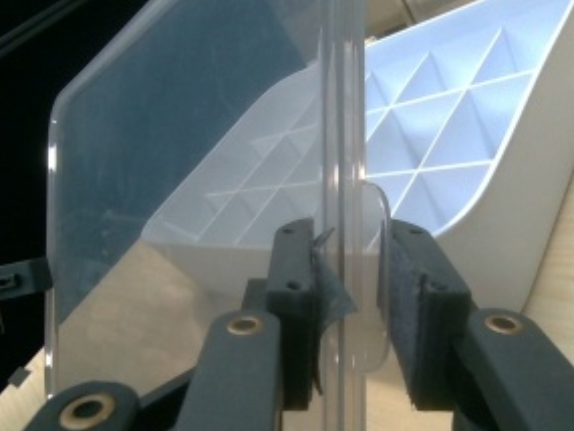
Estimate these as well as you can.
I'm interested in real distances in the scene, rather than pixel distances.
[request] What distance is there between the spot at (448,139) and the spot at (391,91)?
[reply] I get 0.149 m.
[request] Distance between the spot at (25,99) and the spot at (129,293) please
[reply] It comes to 1.146 m.
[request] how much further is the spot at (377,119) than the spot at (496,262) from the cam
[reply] Around 0.143 m, I think.
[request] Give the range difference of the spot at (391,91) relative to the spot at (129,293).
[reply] 0.128 m behind.
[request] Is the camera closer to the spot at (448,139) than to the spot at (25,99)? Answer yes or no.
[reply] Yes
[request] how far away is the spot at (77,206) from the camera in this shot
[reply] I'd say 0.310 m.
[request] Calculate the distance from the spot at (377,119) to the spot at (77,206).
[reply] approx 0.223 m
